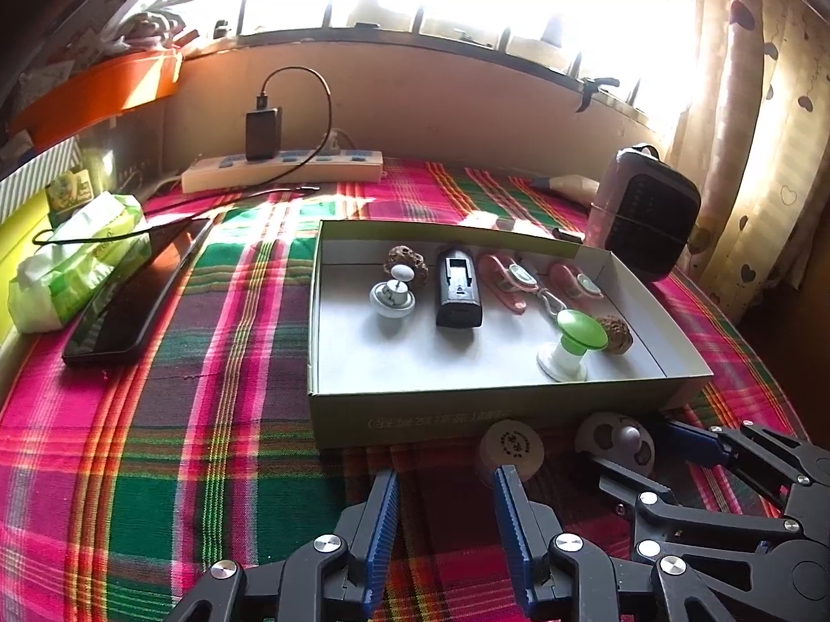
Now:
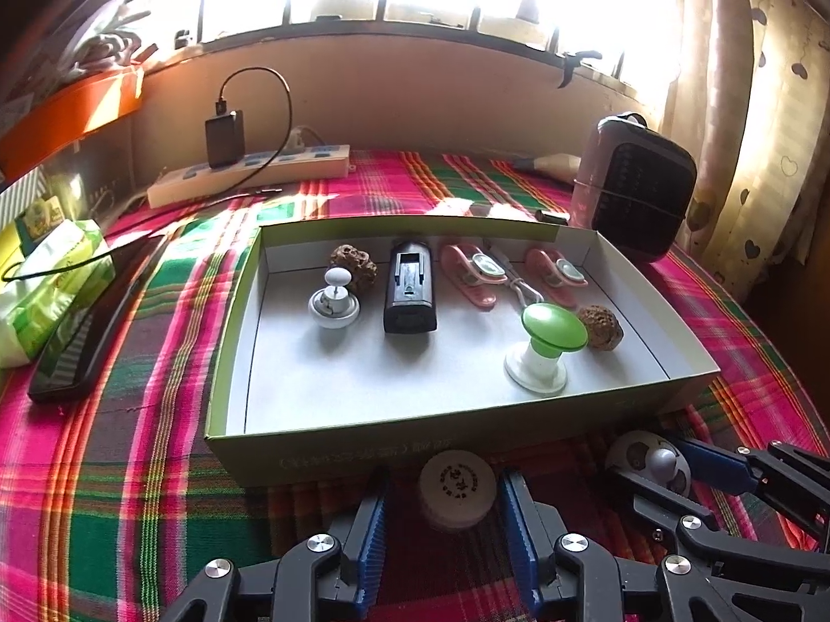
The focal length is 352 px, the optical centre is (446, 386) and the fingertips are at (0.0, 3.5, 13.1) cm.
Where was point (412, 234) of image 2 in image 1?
[456, 242]
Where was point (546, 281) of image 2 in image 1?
[567, 292]
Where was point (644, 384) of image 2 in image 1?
[646, 379]
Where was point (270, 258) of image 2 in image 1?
[325, 250]
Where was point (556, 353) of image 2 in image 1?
[582, 351]
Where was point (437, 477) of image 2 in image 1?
[498, 440]
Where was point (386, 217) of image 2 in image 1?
[423, 224]
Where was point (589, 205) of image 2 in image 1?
[604, 228]
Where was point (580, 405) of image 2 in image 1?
[604, 392]
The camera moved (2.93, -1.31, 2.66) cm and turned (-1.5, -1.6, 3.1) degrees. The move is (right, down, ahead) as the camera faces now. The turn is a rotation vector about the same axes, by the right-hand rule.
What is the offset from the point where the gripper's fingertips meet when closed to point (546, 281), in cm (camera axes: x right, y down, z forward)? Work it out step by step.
Match in image 1: (567, 292)
Lens distortion: too large to triangulate
Estimated depth ≈ 22.4 cm
Right of the camera ≈ 6.8 cm
Down from the camera ≈ -7.1 cm
From the fingertips = (right, down, depth) − fingertips = (6.8, -7.1, 22.4) − (0.0, 3.5, 13.1) = (6.8, -10.6, 9.3) cm
Between the fingers? no
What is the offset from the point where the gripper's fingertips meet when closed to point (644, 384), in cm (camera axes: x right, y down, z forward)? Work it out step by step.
Match in image 1: (646, 379)
Lens distortion: too large to triangulate
Estimated depth ≈ 13.1 cm
Right of the camera ≈ 8.3 cm
Down from the camera ≈ 0.0 cm
From the fingertips = (right, down, depth) − fingertips = (8.3, 0.0, 13.1) − (0.0, 3.5, 13.1) = (8.3, -3.5, 0.0) cm
Between the fingers? no
